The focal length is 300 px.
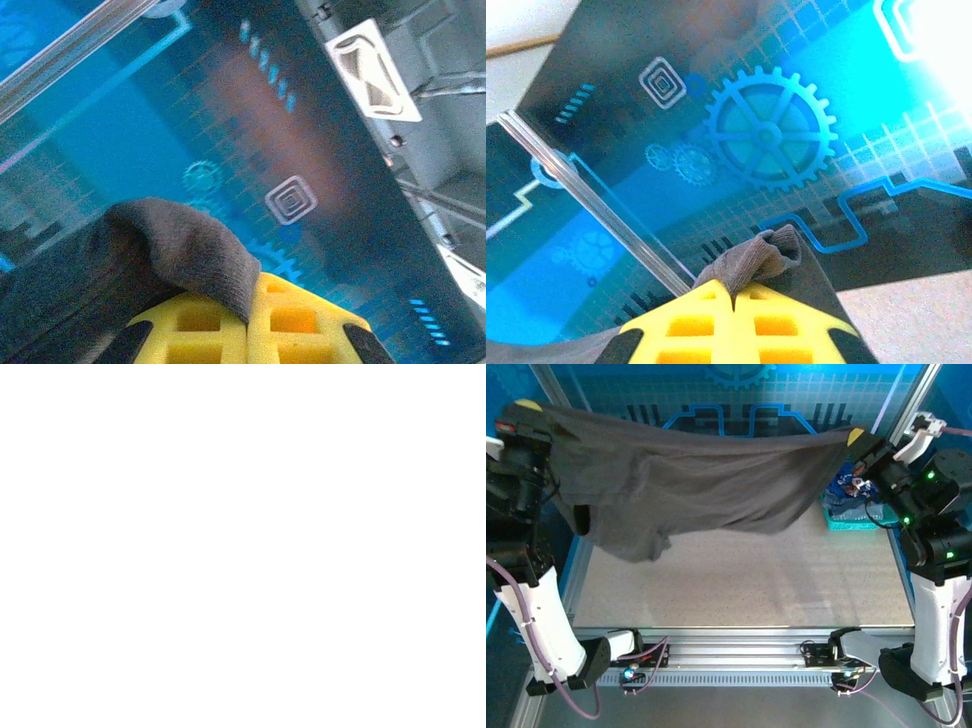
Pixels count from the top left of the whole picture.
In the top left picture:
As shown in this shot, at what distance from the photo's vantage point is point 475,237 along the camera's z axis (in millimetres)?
3113

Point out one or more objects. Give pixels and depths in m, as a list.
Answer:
- white label (372, 71): 2.427 m
- small gear (201, 177): 0.611 m

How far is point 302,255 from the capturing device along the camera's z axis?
68.0 centimetres

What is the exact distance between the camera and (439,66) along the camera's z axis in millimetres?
2304

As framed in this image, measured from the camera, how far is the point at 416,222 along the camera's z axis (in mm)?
676

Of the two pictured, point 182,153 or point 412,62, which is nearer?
point 182,153

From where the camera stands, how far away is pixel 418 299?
0.732 m

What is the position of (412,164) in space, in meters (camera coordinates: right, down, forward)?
(1.844, -0.181, 3.188)

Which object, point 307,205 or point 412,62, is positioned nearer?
point 307,205

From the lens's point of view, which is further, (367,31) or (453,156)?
(453,156)

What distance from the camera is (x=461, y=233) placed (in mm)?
3289

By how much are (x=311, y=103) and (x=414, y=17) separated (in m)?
2.294

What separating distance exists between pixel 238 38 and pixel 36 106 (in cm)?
39.6

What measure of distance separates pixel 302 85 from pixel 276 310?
1.870 feet

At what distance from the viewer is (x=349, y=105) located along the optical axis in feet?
1.971

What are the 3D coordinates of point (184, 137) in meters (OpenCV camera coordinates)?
(-0.115, -0.087, 0.587)

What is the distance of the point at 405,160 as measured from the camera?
3319mm

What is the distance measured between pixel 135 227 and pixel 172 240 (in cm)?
1.4
